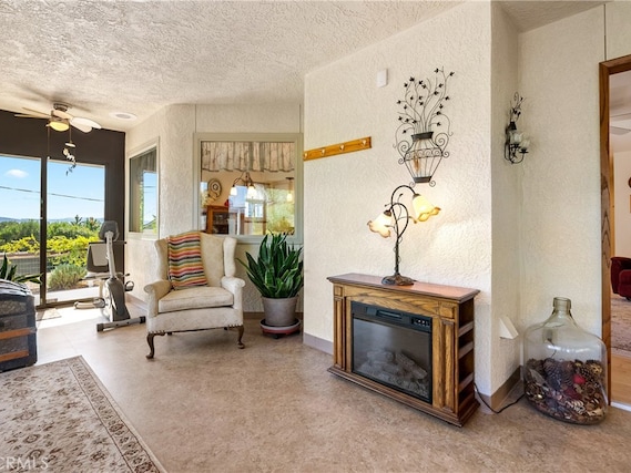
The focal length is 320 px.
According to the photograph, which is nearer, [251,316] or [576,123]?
[576,123]

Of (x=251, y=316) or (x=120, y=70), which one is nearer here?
(x=120, y=70)

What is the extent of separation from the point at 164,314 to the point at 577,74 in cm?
360

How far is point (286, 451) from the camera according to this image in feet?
5.34

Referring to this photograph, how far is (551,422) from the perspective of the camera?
6.32 feet

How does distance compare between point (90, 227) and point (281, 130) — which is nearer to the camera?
point (281, 130)

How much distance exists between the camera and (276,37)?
2453 mm

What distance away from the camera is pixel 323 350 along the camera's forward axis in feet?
9.57

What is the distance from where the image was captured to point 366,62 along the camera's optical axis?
2.64 metres

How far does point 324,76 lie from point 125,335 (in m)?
3.31

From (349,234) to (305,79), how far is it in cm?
163

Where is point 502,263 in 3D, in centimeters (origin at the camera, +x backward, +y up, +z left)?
(-214, -17, -122)

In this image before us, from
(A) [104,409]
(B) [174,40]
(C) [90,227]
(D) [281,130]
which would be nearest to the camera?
(A) [104,409]

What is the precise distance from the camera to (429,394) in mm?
1962

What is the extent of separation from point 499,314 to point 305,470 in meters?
1.50

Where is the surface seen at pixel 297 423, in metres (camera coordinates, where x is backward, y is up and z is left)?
(-1.85, -1.09, 0.11)

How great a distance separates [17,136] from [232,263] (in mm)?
3350

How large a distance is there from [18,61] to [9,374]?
8.71ft

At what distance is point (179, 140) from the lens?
154 inches

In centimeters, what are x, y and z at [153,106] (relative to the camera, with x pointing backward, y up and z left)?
(-394, 163, 204)

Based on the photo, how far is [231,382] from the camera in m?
2.32

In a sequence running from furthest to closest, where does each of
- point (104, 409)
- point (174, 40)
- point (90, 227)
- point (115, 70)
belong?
point (90, 227) > point (115, 70) > point (174, 40) > point (104, 409)

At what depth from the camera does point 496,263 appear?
80.9 inches
